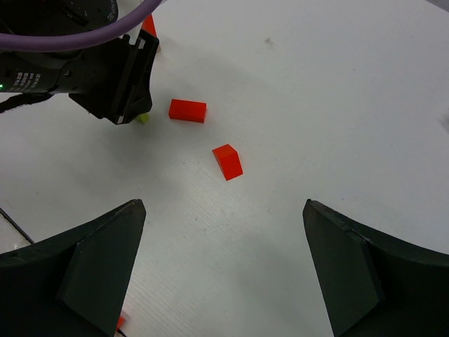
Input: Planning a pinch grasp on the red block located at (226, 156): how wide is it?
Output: 26 mm
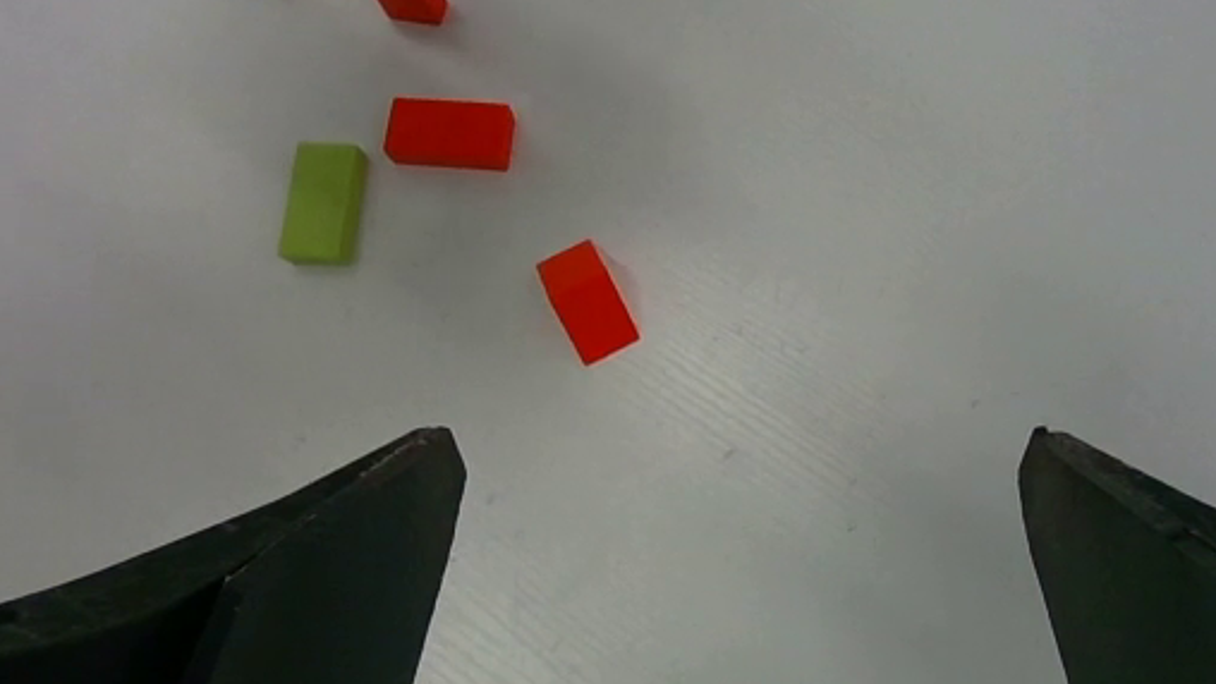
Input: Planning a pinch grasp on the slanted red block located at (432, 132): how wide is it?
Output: 28 mm
